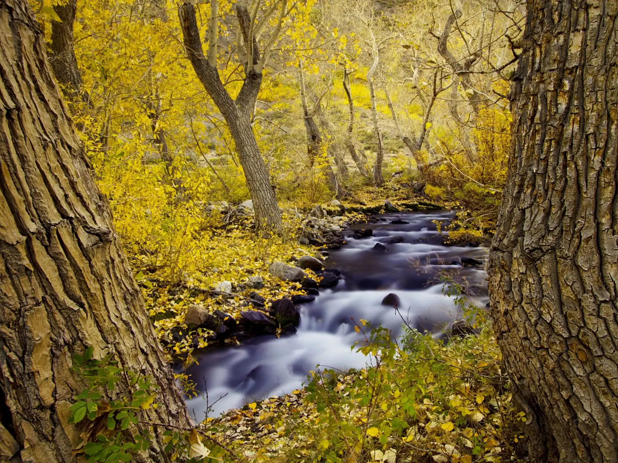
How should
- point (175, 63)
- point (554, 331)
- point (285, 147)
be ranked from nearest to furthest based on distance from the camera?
point (554, 331) < point (175, 63) < point (285, 147)

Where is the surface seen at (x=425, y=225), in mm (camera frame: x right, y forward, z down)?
(3262, 10046, -169)

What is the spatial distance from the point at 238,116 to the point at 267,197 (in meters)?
1.73

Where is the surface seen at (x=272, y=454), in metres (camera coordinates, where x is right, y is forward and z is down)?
(-0.24, 2.43, 1.49)

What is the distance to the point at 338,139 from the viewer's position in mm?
14124

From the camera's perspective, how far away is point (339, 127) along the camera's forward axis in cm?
1465

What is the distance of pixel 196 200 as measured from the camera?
647 centimetres

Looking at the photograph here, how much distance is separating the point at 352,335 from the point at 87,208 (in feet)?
14.7

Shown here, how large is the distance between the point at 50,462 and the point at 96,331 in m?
0.45

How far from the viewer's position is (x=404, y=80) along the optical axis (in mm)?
12798

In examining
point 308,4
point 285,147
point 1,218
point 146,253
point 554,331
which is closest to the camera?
point 1,218

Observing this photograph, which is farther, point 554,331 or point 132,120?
point 132,120

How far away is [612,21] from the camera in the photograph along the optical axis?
137 cm

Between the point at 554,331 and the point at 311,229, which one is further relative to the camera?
the point at 311,229

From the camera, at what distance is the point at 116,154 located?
3021mm

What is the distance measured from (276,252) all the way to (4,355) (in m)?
6.00

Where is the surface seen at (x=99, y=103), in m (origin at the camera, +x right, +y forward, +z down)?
(-2.91, 5.20, -1.78)

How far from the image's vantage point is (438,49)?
9.18 m

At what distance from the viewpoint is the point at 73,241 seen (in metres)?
1.44

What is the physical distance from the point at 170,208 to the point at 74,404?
4386 mm

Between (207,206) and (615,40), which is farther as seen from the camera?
(207,206)

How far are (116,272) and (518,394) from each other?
6.90ft

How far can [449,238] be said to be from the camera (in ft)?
26.5
